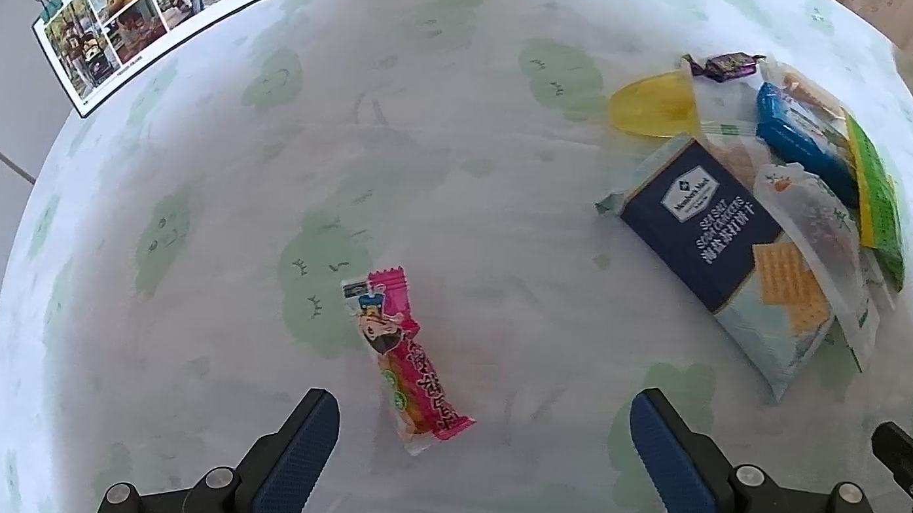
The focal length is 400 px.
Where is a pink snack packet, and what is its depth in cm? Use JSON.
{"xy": [380, 306], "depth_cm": 14.3}
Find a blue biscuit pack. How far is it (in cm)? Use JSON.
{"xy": [682, 203], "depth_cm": 15.5}
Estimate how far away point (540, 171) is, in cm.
18.1
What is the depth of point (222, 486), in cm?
6.1
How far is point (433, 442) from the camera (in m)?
0.143
